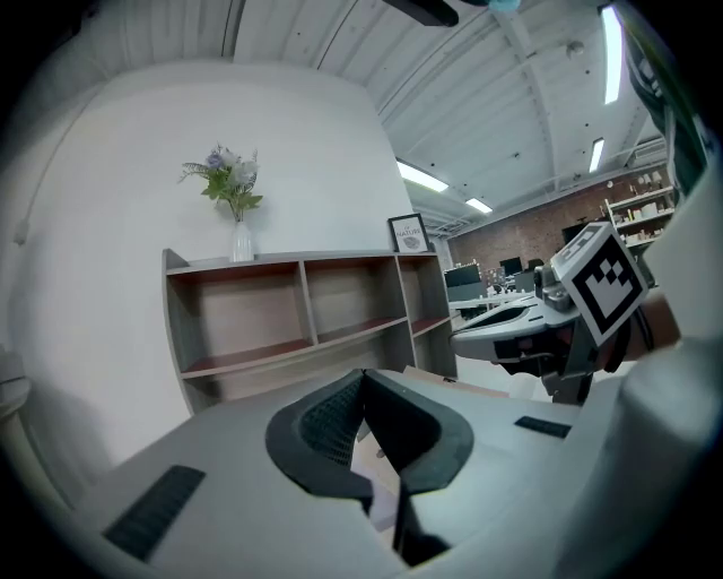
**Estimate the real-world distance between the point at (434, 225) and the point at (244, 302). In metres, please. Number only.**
5.014

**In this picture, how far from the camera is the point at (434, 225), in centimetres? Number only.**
447.0

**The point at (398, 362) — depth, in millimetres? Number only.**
612

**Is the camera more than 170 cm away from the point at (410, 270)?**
No.

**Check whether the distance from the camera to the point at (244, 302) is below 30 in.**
Yes.

